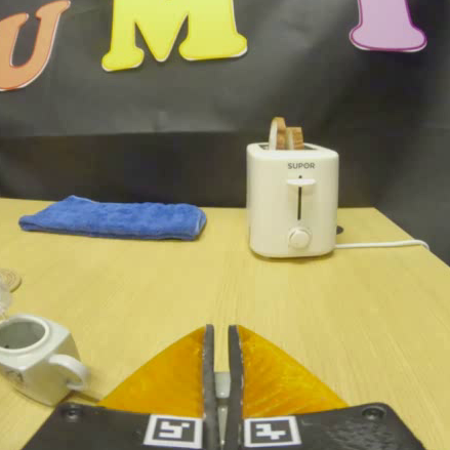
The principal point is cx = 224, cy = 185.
What is the position of the white toaster in centimetres, measured from the camera along the axes x right, y down, z forward?
Answer:
8.7, -1.6, 41.6
